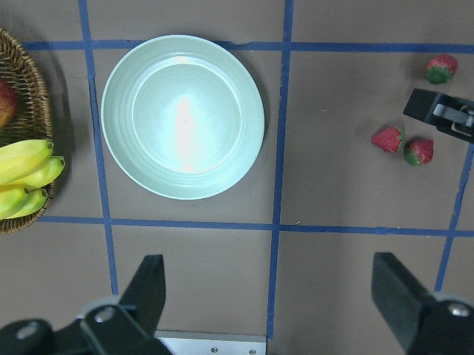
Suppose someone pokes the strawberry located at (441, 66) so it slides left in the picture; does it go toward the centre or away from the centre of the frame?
toward the centre
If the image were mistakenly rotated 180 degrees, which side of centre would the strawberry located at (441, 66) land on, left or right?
left
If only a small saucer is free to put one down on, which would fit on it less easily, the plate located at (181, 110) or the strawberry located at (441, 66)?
the plate
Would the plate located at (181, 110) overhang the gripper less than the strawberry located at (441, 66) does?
no
